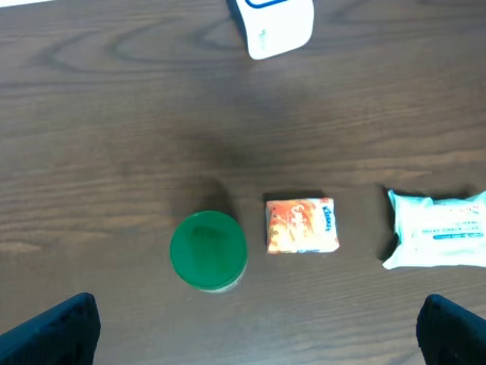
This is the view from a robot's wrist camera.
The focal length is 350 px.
How much further along its pointing direction must the tool tip go to reach the level of the pale green wipes pack?
a) 115 millimeters
b) 487 millimeters
c) 237 millimeters
=> c
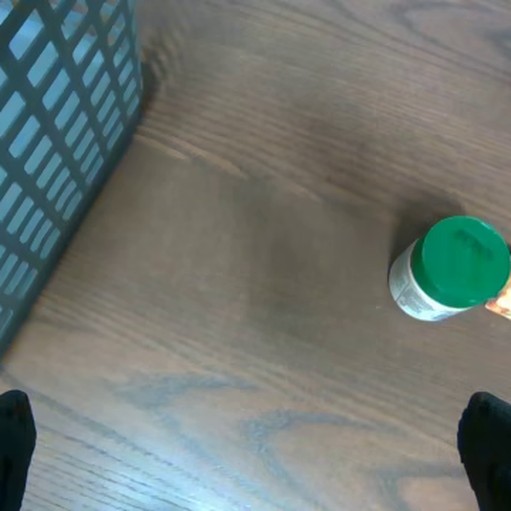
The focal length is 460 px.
How much further along its pointing direction must the tool tip go to reach the level of the jar?
a) 64 millimeters
b) 119 millimeters
c) 222 millimeters
=> c
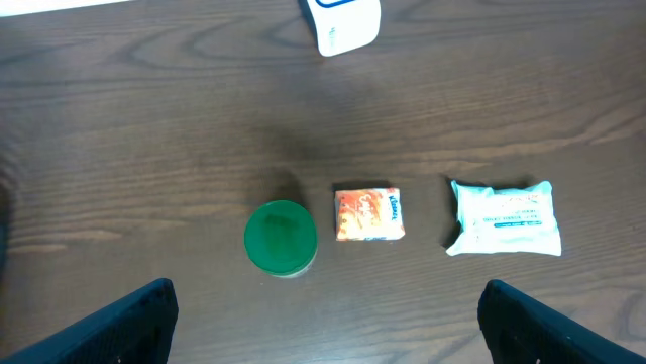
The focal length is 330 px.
How much further along its pointing direction must the tool tip go to reach the level of the pale green wipes pack?
a) 82 millimeters
b) 237 millimeters
c) 139 millimeters
=> b
